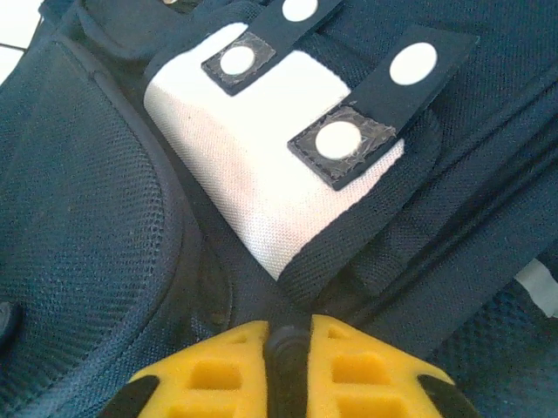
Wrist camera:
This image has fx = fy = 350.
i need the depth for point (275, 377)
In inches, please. The camera is 3.2 in from point (275, 377).
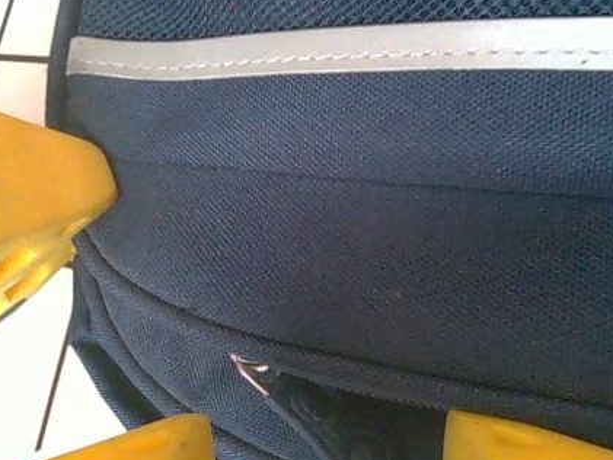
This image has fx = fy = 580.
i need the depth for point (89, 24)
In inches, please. The camera is 5.4 in from point (89, 24).
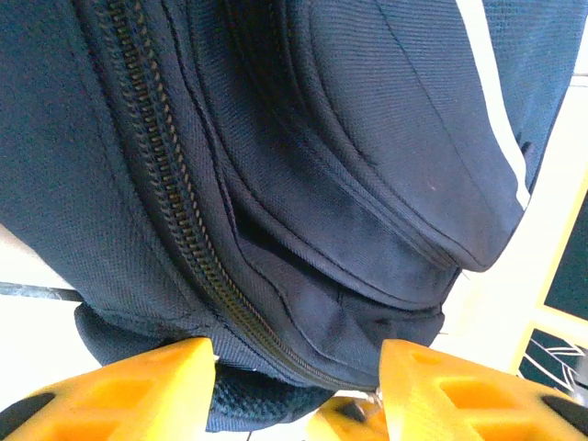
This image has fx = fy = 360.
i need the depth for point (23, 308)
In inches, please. The camera is 4.1 in from point (23, 308).
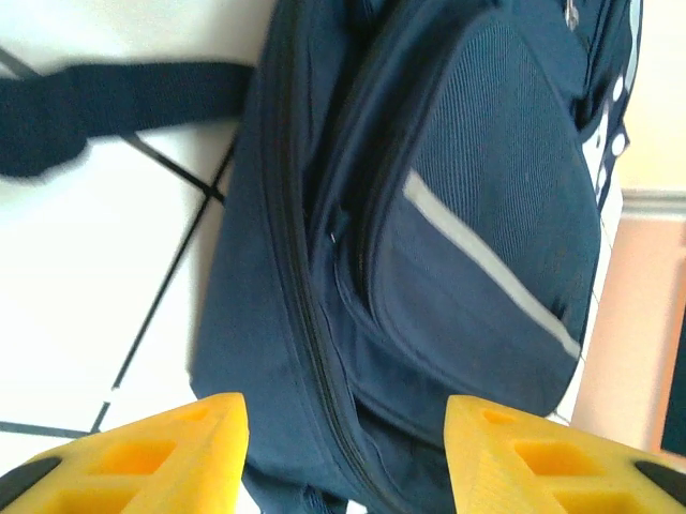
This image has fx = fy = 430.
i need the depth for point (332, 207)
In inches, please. The camera is 6.1 in from point (332, 207).
